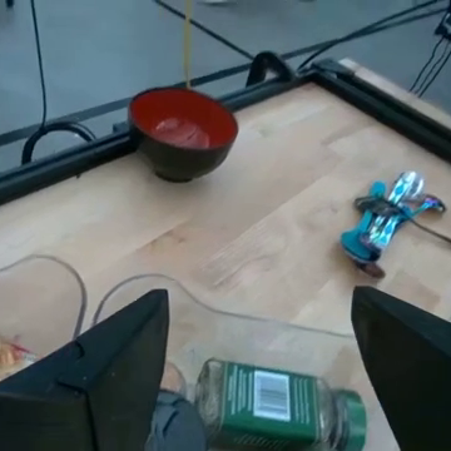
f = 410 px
Query: open gripper how much for the red bowl?
Result: 108 millimeters
Query: Need to know the nearer one: the green-capped bottle or the red bowl.
Result: the green-capped bottle
Query: What is the direct line distance between the red bowl at pixel [184, 127] and the green-capped bottle at pixel [271, 409]?
Result: 309 millimeters
